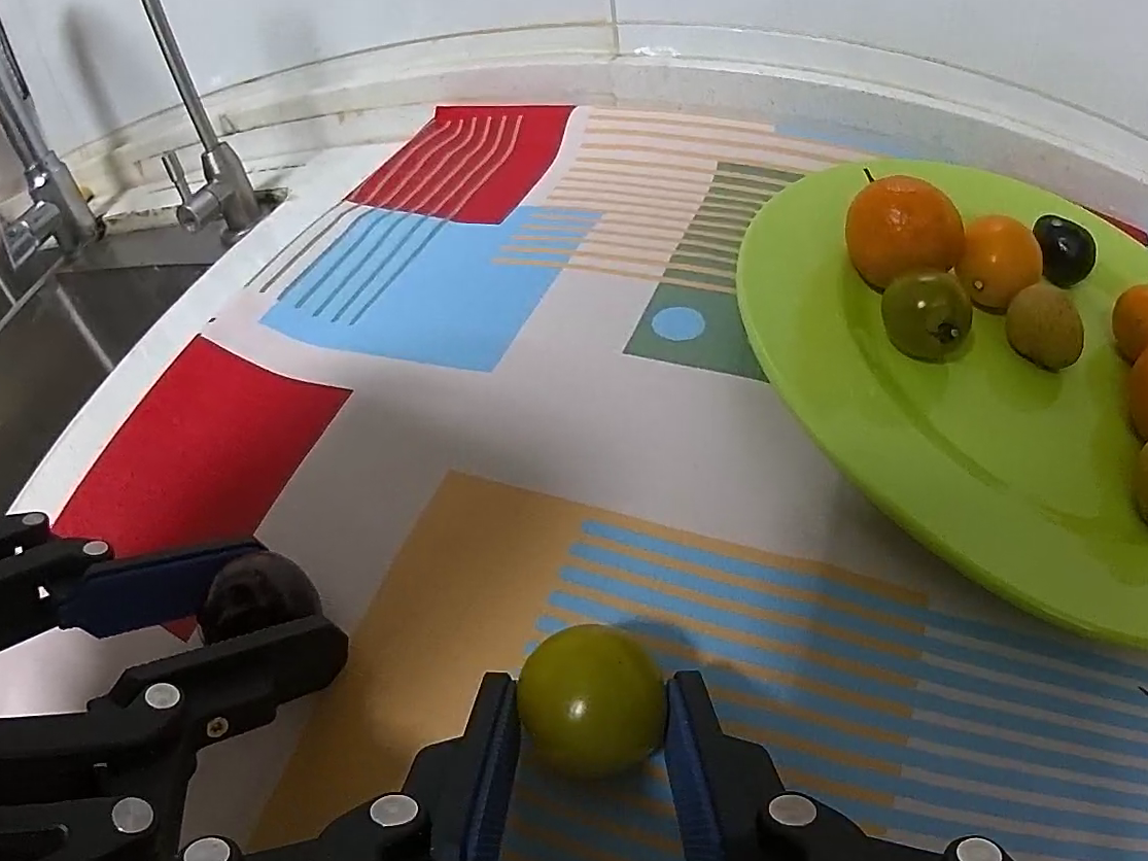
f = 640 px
**Question:** Suppose the green plate located at column 974, row 472 gets bumped rightward in the photo. Does that move it toward the centre? Answer in JSON.
**Answer:** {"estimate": "no"}

**Question:** Suppose the dark brown fruit located at column 253, row 595 leans over sideways onto the green round fruit located at column 593, row 709. Which side of the dark brown fruit located at column 253, row 595 should be propped, right or left, camera's view? Answer in JSON.
**Answer:** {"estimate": "right"}

**Question:** Shove the dark brown fruit located at column 253, row 595 away from the green round fruit located at column 593, row 709: does it go right or left in this picture? Answer in JSON.
**Answer:** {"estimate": "left"}

**Question:** Would the green plate located at column 974, row 472 be on the left or right hand side of a person looking over the camera's shoulder? Answer in JSON.
**Answer:** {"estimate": "right"}

